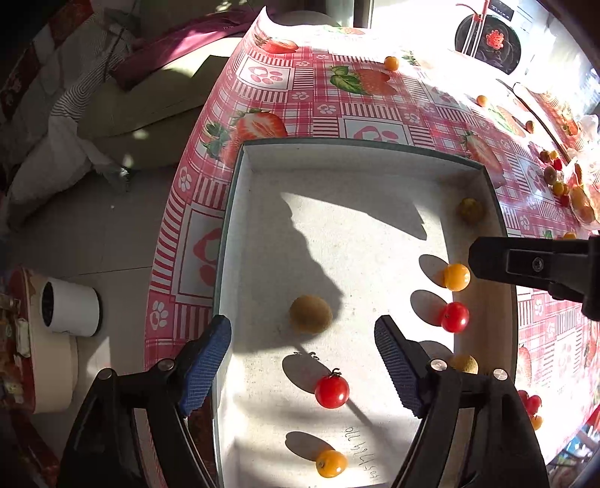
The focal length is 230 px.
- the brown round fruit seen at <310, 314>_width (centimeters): 2.6
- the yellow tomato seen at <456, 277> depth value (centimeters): 14.1
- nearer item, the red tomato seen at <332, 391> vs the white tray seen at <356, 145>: red tomato
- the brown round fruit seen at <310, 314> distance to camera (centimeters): 13.2
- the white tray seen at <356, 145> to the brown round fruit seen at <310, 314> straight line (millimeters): 126
